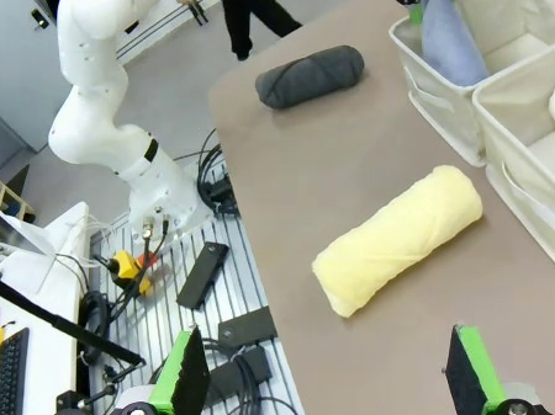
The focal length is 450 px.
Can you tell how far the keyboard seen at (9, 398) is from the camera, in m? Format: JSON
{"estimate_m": 0.896}
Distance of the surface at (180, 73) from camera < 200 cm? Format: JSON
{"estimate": false}
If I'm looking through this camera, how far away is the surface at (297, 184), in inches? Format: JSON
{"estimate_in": 29.0}
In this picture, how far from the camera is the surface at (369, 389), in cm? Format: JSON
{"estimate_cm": 48.0}
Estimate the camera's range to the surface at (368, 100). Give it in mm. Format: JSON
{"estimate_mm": 778}
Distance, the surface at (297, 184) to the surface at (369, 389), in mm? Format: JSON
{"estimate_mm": 365}
